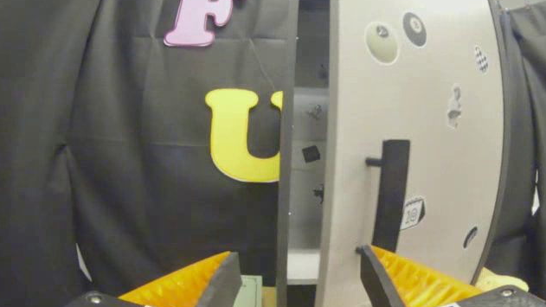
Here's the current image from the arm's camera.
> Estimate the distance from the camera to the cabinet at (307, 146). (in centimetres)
69.9cm
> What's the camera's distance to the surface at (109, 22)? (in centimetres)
84.8cm
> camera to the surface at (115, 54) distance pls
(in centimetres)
85.1cm
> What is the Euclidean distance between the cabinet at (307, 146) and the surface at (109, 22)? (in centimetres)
95.0cm
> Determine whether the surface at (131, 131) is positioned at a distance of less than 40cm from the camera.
no
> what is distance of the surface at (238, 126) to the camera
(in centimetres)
86.2cm
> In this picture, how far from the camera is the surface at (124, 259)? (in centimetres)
87.0cm
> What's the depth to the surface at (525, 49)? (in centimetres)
78.1cm
